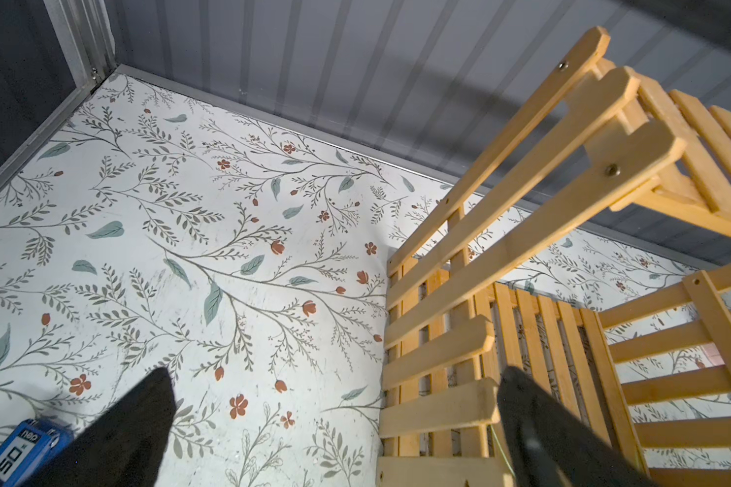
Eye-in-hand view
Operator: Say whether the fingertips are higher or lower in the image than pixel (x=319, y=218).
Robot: Lower.
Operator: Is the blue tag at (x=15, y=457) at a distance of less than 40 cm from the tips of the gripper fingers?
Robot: Yes.
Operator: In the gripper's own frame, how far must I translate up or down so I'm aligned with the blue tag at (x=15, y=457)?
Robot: Down by 15.1 cm.
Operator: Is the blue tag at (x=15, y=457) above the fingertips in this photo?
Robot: No.
